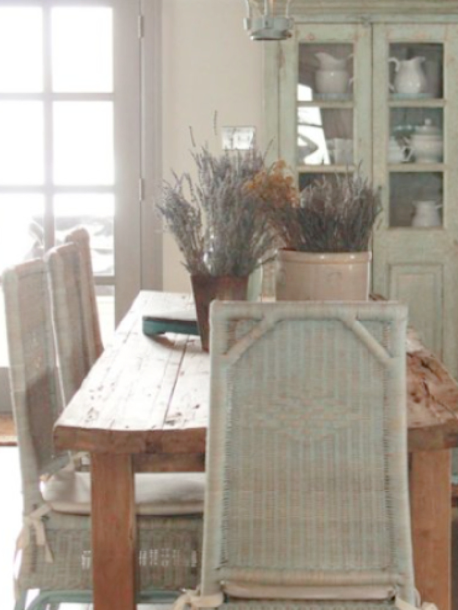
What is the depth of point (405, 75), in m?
5.074
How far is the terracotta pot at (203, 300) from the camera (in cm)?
291.4
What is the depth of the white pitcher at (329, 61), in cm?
504.7
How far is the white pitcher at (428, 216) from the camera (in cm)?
510.9
